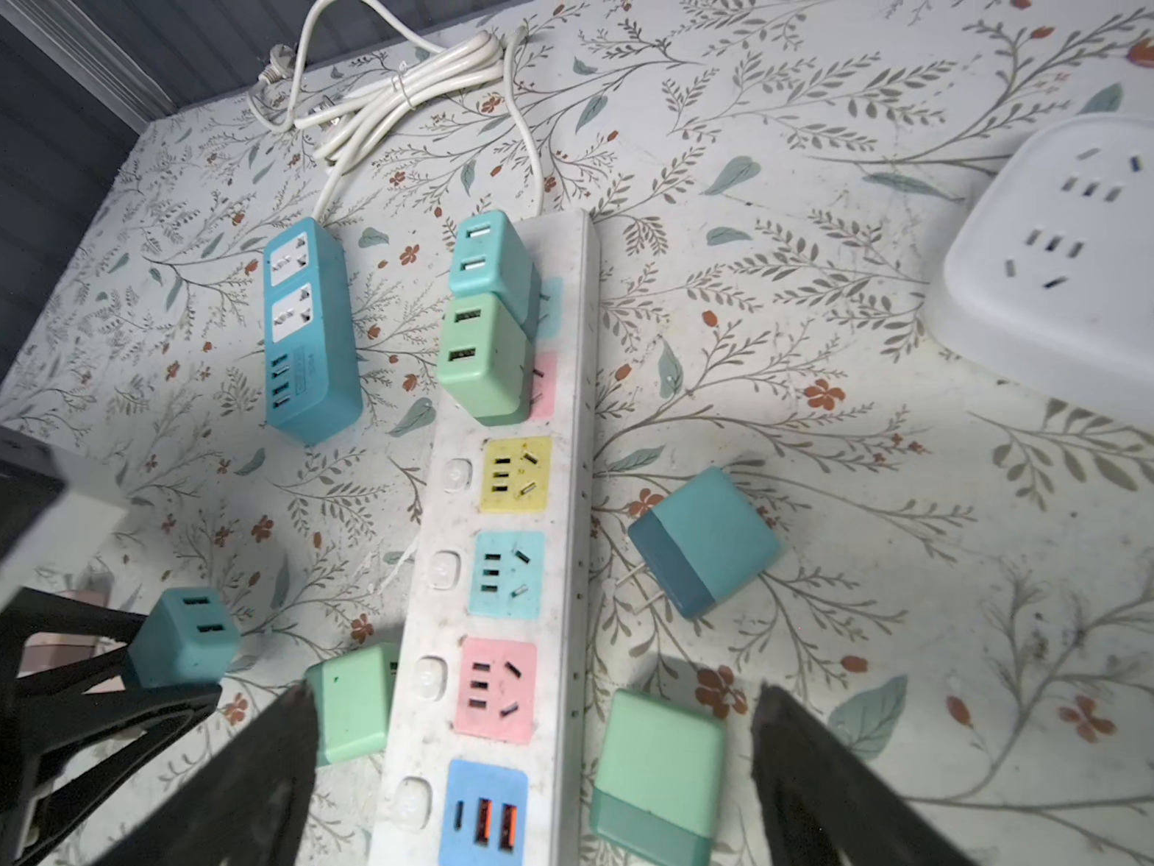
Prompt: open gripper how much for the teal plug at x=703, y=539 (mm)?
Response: The teal plug at x=703, y=539: about 45 mm.

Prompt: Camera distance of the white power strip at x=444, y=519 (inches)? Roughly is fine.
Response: The depth is 9 in.

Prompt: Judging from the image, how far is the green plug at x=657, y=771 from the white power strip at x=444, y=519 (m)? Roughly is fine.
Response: I'd say 0.13 m.

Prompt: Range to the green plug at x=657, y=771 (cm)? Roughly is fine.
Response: Maybe 17 cm.

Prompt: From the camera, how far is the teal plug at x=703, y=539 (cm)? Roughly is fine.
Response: It's about 19 cm away.

